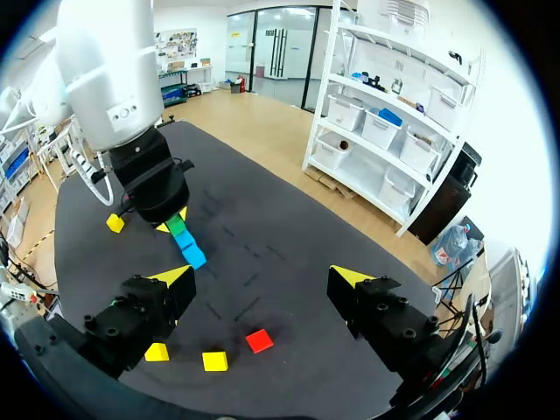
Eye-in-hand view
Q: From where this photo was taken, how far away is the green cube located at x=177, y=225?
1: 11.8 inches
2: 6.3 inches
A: 1: 11.8 inches
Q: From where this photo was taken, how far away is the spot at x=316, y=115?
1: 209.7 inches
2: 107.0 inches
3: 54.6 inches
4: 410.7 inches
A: 3: 54.6 inches
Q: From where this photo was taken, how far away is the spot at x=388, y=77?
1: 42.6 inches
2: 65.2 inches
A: 1: 42.6 inches
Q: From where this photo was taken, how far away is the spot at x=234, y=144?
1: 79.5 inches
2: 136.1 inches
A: 1: 79.5 inches
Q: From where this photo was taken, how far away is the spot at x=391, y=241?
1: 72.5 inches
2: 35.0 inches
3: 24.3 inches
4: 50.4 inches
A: 4: 50.4 inches
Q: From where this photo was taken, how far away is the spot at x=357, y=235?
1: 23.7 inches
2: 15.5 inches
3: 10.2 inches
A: 2: 15.5 inches
